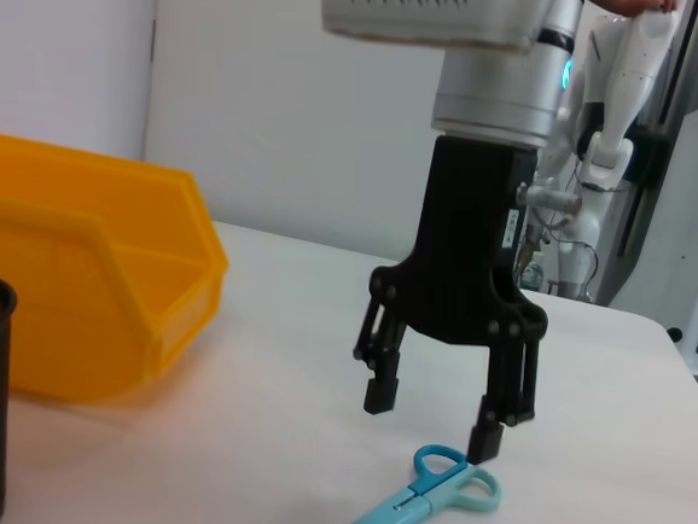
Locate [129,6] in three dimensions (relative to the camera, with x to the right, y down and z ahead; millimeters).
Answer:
(-216, -252, 733)

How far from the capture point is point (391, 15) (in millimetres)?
287

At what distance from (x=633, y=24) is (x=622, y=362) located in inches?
51.86

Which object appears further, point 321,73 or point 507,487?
point 321,73

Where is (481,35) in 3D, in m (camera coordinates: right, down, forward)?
(0.049, -0.084, 0.275)

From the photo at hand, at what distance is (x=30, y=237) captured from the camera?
38.9cm

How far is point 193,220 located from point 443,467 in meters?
0.232

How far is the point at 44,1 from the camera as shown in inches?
23.61

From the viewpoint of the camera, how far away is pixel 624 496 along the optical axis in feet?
1.440

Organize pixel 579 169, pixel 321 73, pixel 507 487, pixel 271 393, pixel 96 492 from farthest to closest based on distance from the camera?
pixel 579 169 → pixel 321 73 → pixel 271 393 → pixel 507 487 → pixel 96 492

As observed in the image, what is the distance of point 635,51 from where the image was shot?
1.707 m

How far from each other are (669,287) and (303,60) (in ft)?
4.894

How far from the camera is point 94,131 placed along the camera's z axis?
726 mm

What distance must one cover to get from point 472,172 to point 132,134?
0.577 m

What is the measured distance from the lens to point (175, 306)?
1.435 ft

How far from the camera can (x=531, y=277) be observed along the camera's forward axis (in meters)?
2.192

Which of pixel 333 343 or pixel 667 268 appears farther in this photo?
pixel 667 268
